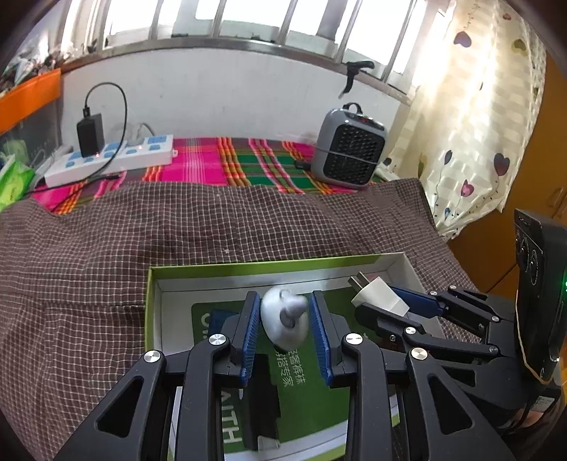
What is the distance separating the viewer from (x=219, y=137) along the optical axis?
0.402m

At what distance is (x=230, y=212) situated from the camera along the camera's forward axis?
0.226m

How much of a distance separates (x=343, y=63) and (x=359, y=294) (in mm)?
506

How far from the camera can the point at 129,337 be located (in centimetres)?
12.6

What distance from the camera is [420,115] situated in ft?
1.436

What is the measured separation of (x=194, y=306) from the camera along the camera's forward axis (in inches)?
6.06

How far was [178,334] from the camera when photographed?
5.37 inches

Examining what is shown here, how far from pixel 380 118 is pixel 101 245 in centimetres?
62.8

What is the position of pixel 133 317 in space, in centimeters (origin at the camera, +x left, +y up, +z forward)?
(11.9, -6.1, 13.6)

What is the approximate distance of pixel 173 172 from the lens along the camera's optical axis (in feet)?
0.933

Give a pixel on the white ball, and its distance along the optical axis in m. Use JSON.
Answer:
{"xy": [284, 319], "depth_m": 0.117}

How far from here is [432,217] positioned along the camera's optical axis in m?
0.368

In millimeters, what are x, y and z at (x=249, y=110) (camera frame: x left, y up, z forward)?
(73, 285, 411)

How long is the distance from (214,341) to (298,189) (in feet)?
0.923

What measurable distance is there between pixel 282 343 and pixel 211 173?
27.0 cm

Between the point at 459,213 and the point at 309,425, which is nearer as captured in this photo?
the point at 309,425

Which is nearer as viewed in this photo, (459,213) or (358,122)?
(358,122)

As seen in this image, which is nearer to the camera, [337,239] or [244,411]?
[244,411]
